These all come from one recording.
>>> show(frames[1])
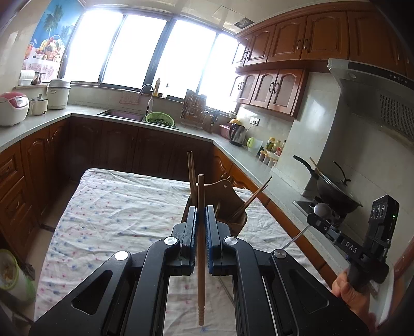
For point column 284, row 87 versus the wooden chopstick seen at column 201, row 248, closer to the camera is the wooden chopstick seen at column 201, row 248.
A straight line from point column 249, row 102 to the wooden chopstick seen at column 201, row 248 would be 1.655 m long.
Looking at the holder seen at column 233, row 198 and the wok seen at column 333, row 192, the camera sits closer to the holder.
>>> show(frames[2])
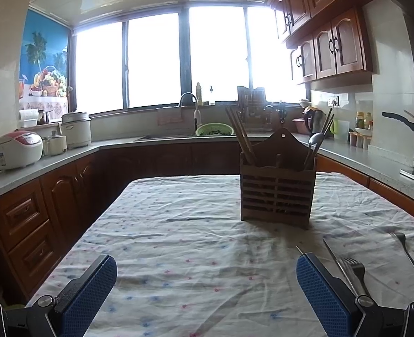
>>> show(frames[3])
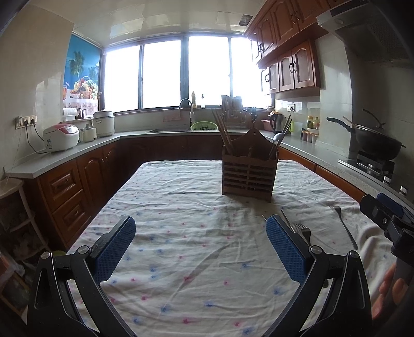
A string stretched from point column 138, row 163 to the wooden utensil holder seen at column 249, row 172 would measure 1.438 m.
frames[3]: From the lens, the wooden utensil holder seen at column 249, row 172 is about 0.398 m away.
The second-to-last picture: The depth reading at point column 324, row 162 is 1.012 m.
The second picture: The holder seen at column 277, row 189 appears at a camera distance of 0.396 m.
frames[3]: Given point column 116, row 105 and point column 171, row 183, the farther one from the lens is point column 116, row 105.
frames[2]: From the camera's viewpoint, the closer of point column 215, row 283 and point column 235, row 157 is point column 215, row 283.
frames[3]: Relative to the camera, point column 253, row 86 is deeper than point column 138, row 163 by 0.410 m.
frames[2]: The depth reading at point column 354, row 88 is 1.340 m.
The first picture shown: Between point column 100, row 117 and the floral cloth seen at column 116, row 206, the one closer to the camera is the floral cloth seen at column 116, row 206.
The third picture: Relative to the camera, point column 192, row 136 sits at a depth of 1.524 m.
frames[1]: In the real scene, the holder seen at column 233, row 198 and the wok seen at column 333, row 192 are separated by 0.571 m, point to point.
